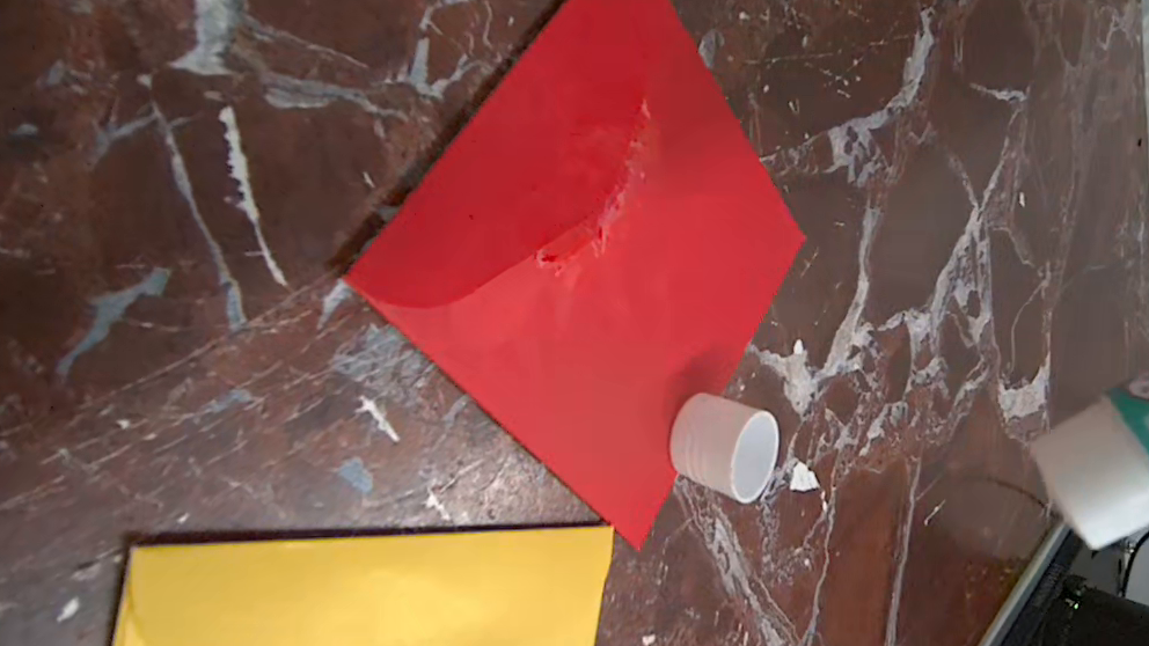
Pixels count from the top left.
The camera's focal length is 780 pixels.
How broad is the white cap near (x=723, y=447)? Approximately 1.2 in.
What's the as-the-crow-flies distance from the white cap near (x=723, y=447) to the red envelope near (x=577, y=263)? Best guess: 2.5 in.
